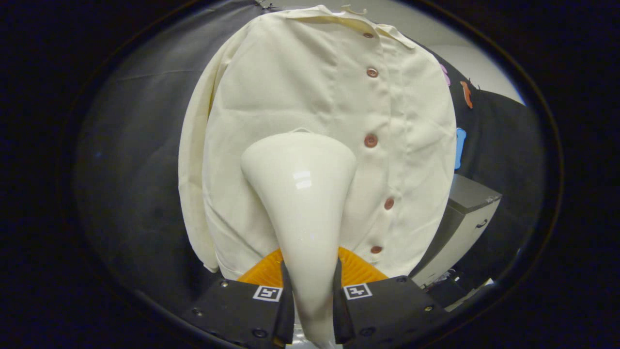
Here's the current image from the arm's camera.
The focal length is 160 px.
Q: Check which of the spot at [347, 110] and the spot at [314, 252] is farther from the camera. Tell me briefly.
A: The spot at [347, 110] is deeper.
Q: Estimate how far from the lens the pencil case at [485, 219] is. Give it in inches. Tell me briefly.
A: I can't tell, because I don't see any pencil case.
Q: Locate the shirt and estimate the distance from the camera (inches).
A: [300, 96], 5.5 inches
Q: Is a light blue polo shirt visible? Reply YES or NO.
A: NO.
